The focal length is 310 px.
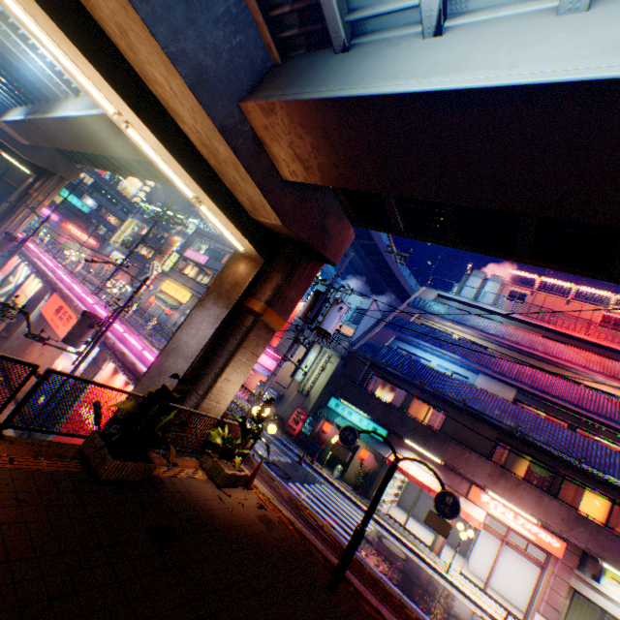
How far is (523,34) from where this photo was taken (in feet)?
13.1

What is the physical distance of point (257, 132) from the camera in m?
7.19

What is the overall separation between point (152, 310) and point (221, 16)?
35391 millimetres

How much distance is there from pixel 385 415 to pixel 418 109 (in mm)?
17125

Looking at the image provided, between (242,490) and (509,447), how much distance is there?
15556 mm

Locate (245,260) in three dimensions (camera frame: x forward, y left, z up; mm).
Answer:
(11062, 2299, 1780)

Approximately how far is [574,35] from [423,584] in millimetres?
15907

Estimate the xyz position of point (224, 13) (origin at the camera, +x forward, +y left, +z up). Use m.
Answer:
(5.78, 1.60, 5.54)

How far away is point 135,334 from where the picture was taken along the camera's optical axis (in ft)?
54.8

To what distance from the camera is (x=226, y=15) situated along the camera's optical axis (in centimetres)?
582

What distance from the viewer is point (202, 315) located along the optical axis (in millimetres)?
10617

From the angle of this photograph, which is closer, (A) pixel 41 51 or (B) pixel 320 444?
(A) pixel 41 51

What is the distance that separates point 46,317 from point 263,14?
23.2 meters

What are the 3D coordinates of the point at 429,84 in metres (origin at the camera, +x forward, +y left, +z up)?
(4.30, -1.66, 3.13)

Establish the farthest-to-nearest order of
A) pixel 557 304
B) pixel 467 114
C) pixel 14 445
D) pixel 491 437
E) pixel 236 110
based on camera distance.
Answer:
pixel 557 304, pixel 491 437, pixel 236 110, pixel 14 445, pixel 467 114

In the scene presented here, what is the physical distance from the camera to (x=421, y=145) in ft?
16.6

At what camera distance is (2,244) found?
2444 centimetres

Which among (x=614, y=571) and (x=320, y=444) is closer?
(x=614, y=571)

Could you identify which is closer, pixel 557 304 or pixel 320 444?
pixel 320 444

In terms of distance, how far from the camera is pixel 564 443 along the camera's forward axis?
15172 millimetres

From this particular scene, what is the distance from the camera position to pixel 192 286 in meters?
34.1

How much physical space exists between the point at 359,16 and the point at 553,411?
841 inches

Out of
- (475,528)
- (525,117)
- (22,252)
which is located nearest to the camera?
(525,117)
